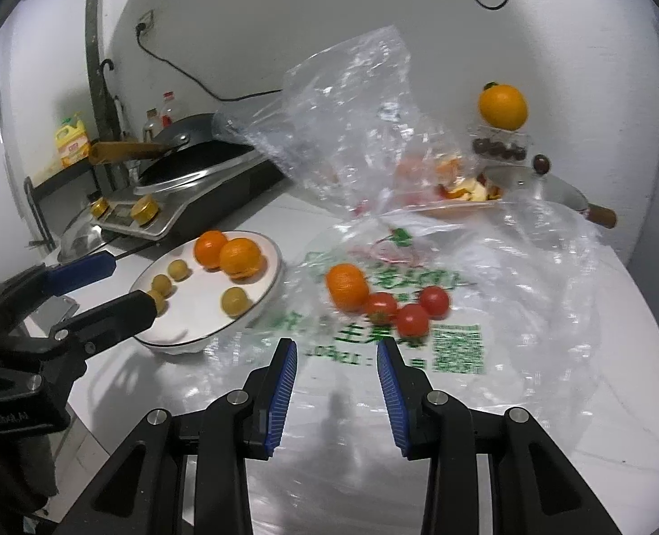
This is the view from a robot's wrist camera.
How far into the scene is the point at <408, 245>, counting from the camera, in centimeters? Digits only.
25.8
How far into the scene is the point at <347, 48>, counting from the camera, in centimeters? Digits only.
27.2
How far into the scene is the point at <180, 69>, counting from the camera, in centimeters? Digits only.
60.0
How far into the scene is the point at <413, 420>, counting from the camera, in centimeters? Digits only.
7.0
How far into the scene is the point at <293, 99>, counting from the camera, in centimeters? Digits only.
30.5
